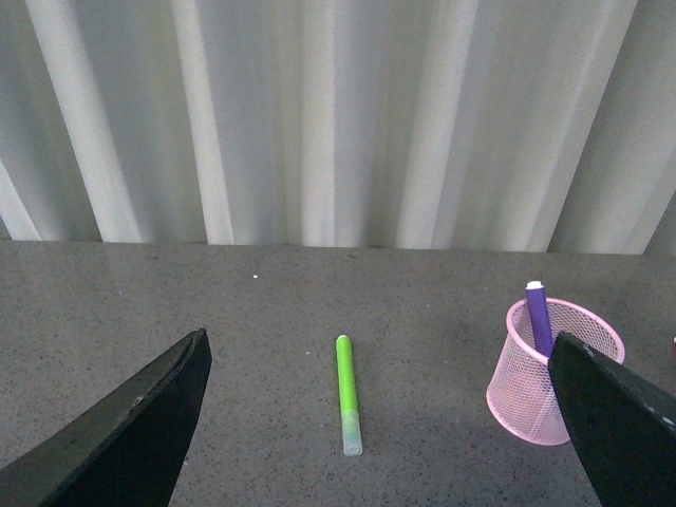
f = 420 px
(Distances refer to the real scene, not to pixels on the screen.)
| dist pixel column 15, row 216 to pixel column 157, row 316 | 0.303 meters. |
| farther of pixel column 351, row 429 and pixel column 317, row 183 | Pixel column 317, row 183. |
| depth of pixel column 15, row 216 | 0.601 meters. |
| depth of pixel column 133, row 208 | 0.599 meters. |
